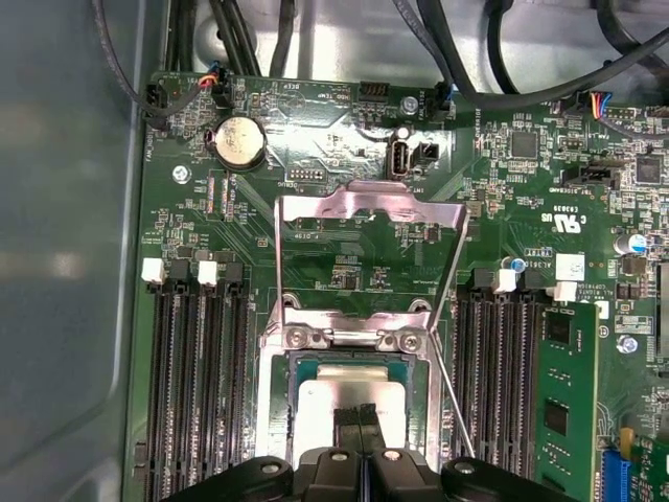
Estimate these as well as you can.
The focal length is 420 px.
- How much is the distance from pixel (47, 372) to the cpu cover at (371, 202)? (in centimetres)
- 10.8 cm
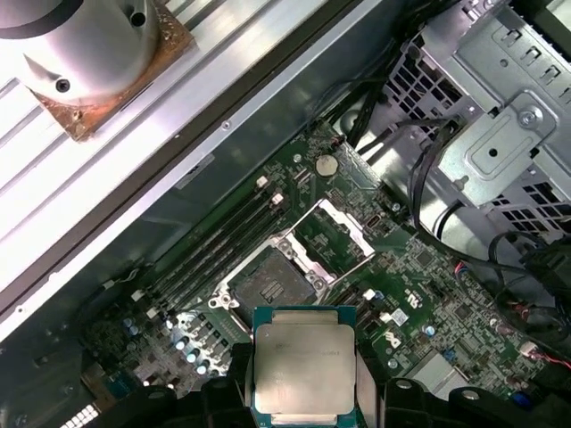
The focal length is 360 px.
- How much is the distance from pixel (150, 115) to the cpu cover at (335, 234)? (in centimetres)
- 21.9 cm
